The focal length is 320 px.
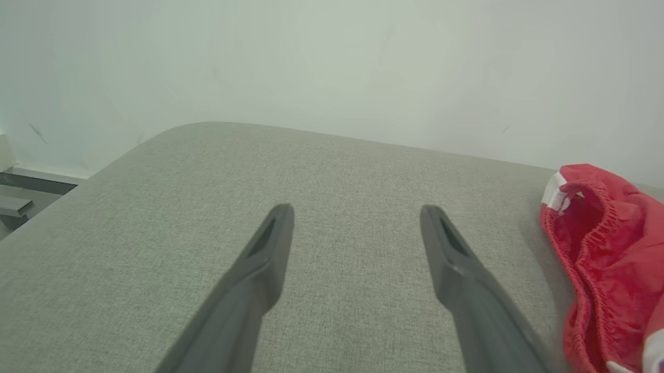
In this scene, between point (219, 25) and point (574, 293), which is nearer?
point (574, 293)

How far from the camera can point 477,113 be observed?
61.2 cm

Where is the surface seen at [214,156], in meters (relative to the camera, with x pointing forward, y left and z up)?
(0.388, 0.140, 0.036)

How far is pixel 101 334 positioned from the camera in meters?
0.189

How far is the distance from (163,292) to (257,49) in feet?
1.667

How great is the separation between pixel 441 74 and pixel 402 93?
0.078m

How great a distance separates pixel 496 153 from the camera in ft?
2.108

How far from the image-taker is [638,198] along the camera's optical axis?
0.258 metres

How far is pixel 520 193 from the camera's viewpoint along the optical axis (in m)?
0.360

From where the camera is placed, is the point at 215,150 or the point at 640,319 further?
the point at 215,150

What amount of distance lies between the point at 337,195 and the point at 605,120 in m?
0.609

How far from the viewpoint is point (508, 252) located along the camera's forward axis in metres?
0.268

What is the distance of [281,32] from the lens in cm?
58.7

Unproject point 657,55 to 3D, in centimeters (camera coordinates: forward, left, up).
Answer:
(52.7, -58.5, 23.8)

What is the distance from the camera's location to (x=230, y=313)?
0.069m

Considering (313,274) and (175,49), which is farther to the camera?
(175,49)

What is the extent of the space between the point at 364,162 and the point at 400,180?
0.189 feet
